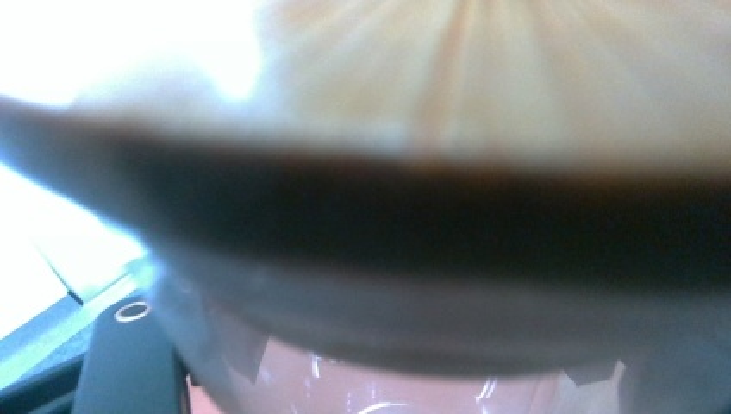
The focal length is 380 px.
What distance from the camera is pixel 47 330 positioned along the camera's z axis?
1280 millimetres

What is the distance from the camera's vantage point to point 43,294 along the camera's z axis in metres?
1.34

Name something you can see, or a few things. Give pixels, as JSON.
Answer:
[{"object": "glossy lid", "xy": [345, 392]}]
